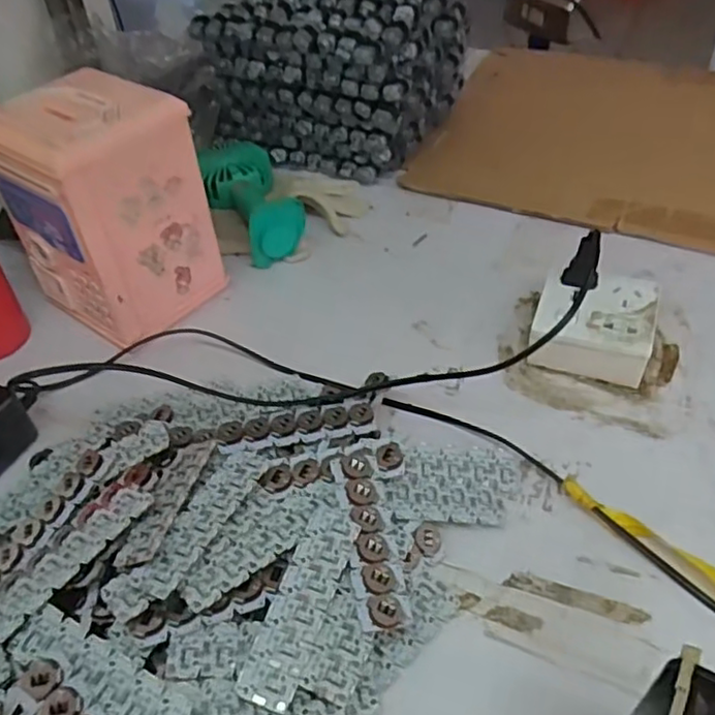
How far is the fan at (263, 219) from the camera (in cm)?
69.3
